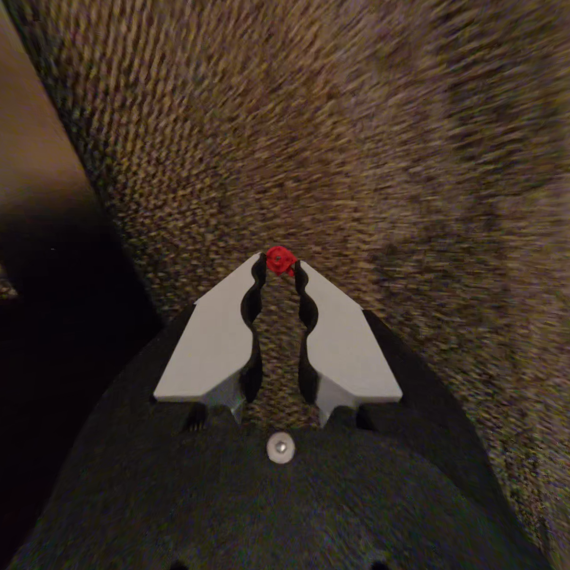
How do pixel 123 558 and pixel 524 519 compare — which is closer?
pixel 123 558

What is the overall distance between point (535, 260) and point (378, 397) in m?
0.314

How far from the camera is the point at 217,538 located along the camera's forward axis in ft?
0.128

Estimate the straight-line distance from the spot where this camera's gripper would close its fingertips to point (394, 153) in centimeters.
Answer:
15.5

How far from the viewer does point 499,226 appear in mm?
242

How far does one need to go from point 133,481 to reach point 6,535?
31.8 cm

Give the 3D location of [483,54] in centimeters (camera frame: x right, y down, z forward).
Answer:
(17.4, -20.2, 20.9)

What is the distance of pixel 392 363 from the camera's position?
0.073m

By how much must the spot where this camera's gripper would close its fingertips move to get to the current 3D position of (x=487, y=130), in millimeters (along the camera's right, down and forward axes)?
(188, -129, 69)

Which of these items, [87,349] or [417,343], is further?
[417,343]

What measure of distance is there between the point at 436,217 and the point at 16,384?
0.394 m

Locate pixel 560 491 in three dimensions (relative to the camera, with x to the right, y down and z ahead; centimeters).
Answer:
(36.6, 27.4, 31.8)

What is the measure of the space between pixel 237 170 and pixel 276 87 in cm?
7.1

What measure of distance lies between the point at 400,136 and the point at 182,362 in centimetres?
24.7

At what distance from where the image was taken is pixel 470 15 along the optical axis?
7.92 inches

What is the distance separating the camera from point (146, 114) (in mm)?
181

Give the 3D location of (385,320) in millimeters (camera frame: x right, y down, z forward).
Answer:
(102, 36, 242)

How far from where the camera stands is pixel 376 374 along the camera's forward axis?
0.070 meters

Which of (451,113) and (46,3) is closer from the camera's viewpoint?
(46,3)

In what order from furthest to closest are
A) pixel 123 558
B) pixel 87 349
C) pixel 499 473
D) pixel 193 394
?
pixel 499 473
pixel 87 349
pixel 193 394
pixel 123 558

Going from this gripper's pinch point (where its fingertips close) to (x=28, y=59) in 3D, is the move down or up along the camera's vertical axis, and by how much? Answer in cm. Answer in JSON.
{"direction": "up", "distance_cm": 12.3}

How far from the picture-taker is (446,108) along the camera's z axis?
8.39 inches

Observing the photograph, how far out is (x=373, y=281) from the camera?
0.765ft

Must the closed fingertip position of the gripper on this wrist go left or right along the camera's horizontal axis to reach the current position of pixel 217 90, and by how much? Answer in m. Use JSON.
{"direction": "left", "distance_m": 0.052}

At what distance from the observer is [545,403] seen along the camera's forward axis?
291mm

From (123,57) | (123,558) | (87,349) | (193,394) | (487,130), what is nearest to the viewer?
(123,558)

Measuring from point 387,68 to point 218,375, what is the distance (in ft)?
0.873
